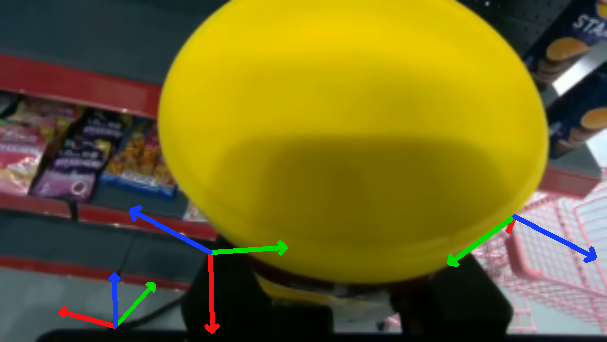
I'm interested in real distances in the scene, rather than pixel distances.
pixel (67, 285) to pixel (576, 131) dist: 1281mm
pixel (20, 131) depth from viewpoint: 709mm
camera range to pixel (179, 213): 708mm
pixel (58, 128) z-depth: 738mm
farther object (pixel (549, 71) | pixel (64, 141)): Pixel (64, 141)
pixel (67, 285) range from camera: 983mm
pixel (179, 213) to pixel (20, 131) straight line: 393mm
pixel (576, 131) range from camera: 410mm
